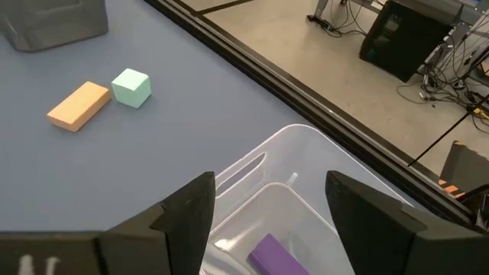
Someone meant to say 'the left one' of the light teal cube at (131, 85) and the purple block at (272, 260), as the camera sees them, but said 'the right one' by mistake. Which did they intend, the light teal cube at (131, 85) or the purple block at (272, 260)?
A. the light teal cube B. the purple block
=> A. the light teal cube
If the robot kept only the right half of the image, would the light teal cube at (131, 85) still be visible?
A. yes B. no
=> B. no
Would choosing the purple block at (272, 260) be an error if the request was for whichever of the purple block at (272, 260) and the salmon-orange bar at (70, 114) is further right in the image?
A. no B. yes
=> A. no
